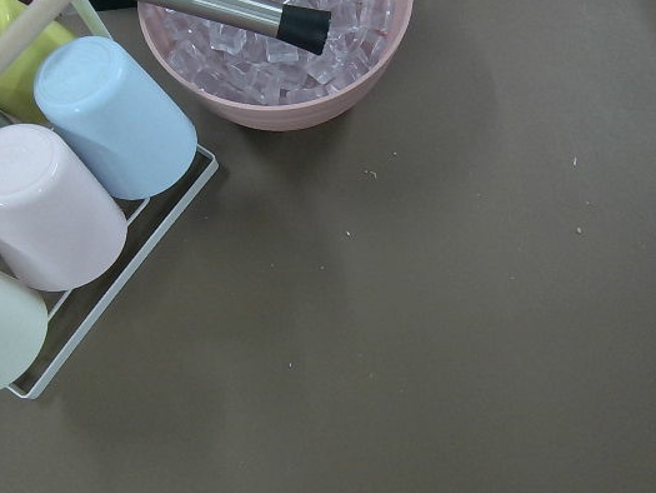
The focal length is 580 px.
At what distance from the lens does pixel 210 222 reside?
46.5 centimetres

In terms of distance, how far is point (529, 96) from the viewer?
494 millimetres

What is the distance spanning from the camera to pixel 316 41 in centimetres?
41.9

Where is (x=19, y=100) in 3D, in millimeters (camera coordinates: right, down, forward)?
(-196, -92, 366)

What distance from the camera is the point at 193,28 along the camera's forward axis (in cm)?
44.4

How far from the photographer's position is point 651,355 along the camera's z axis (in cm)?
42.9

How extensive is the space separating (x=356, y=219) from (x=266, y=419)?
6.54 inches

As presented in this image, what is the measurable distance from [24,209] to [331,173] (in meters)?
0.24

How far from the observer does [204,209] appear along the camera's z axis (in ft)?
1.53

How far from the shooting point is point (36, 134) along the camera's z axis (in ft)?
1.03

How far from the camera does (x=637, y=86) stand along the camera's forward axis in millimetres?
495

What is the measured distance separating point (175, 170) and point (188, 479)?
0.21m

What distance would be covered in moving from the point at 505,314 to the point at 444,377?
0.07 m

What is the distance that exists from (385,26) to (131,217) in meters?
0.24

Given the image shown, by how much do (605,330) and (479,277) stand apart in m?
0.10

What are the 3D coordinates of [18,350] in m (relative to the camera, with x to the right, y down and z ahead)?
(-0.180, 0.061, 0.338)

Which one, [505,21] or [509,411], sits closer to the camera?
[509,411]

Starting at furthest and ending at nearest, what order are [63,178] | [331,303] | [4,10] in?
[331,303] → [4,10] → [63,178]

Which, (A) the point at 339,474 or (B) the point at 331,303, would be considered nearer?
(A) the point at 339,474

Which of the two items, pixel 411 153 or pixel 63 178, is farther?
pixel 411 153

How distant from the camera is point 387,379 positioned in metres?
0.43

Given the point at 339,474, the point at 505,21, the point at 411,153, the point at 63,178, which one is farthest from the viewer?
the point at 505,21

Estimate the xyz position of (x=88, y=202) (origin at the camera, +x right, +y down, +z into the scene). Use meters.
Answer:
(-0.138, -0.026, 0.334)
